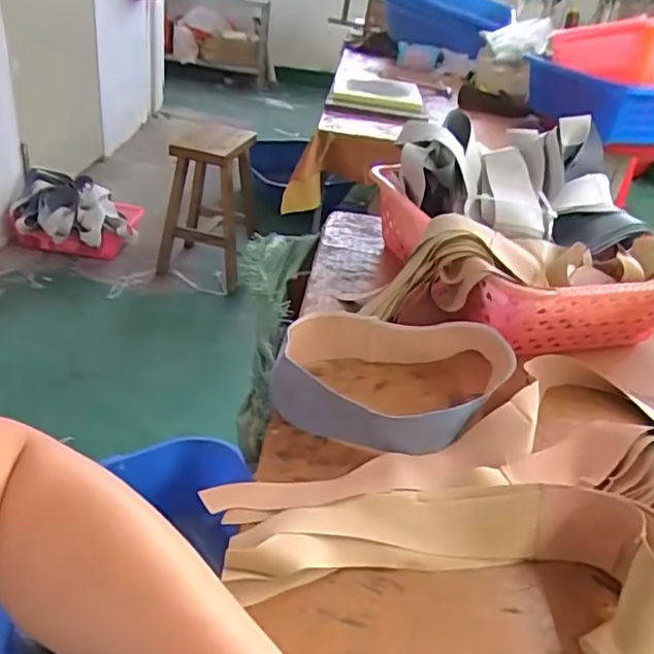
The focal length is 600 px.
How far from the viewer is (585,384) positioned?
693mm

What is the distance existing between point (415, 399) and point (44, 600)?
43.4 centimetres

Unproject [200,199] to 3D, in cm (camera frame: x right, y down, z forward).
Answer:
(-42.7, -43.1, 202.9)

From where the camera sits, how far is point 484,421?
0.57 metres

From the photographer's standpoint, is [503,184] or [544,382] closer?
[544,382]

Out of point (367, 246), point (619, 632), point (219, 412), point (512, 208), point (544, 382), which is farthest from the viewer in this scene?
point (219, 412)

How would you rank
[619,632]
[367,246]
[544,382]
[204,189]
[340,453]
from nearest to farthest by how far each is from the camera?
[619,632] < [340,453] < [544,382] < [367,246] < [204,189]

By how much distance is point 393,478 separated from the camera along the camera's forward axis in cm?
52.8

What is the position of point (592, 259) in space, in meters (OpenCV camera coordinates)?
(0.359, -0.091, 0.812)

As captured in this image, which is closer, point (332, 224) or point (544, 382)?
point (544, 382)

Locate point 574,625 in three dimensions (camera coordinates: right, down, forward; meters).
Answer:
(0.181, 0.219, 0.441)

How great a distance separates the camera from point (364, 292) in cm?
82.1

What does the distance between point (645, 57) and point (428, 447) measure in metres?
1.21

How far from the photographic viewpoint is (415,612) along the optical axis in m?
0.44

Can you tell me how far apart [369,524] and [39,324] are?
5.286 ft

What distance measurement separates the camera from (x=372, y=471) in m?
0.54

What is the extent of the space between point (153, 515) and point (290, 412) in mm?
276

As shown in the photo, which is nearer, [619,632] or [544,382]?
[619,632]

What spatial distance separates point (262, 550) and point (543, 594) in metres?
0.22

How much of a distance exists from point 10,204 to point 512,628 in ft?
6.32

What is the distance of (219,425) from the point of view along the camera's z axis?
1630 millimetres

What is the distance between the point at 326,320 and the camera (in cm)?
67.0

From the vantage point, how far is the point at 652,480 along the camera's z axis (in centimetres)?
51.1
